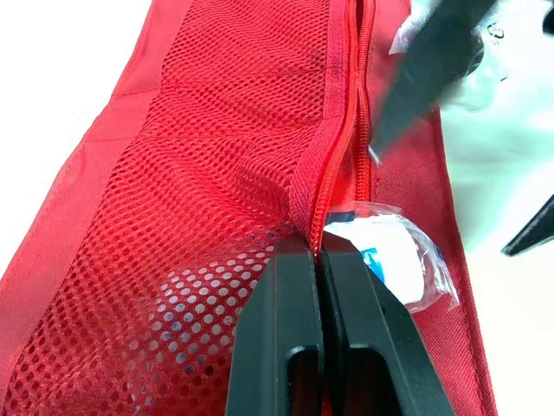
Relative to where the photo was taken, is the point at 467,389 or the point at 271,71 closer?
the point at 467,389

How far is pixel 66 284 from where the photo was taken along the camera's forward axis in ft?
0.39

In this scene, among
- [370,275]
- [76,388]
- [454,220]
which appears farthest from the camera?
[454,220]

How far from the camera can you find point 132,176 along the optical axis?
0.452 feet

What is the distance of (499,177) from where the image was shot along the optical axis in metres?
0.15

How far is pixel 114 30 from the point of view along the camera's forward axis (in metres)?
0.25

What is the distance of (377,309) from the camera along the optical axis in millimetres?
62

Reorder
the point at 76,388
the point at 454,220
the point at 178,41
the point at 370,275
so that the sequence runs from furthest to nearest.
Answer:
the point at 178,41 → the point at 454,220 → the point at 76,388 → the point at 370,275

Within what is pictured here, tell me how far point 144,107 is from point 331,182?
117mm

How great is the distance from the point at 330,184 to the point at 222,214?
4.2 centimetres

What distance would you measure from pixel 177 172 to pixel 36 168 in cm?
10.2

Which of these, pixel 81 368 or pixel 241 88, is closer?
pixel 81 368

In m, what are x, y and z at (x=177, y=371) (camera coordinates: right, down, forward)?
(-0.027, 0.043, 0.089)

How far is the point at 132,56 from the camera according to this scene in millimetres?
201

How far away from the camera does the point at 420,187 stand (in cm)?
14.1

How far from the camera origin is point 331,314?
6.4cm

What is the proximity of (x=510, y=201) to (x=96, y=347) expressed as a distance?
165 millimetres

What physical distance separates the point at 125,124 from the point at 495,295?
0.575 feet

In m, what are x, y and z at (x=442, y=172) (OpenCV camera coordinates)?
(0.070, -0.015, 0.145)

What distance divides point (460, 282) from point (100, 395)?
0.12 meters

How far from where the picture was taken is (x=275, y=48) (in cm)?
16.7

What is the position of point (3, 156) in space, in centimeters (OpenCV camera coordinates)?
(-15.7, -3.0, 19.2)
